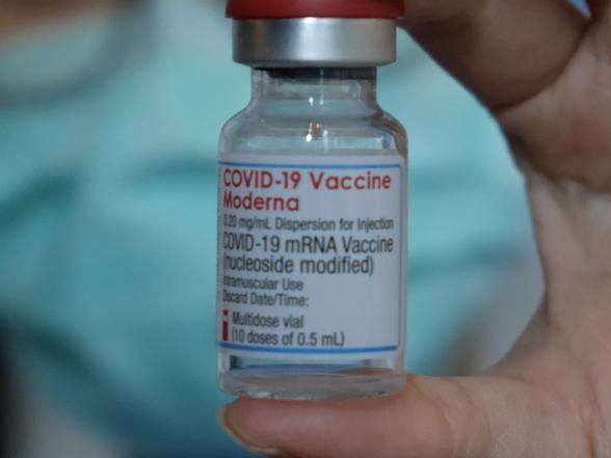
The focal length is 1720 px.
<question>How far is the glass vial at pixel column 313, row 203 from where the picture was taken in mm? Return JSON.</question>
<answer>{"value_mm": 201}</answer>
<question>Camera-to-red flip-off cap range in mm? Return JSON.</question>
<answer>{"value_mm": 203}</answer>
<question>What depth does the camera see the vial label at pixel column 311, row 257 at in mm? Return JSON.</question>
<answer>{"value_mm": 202}</answer>
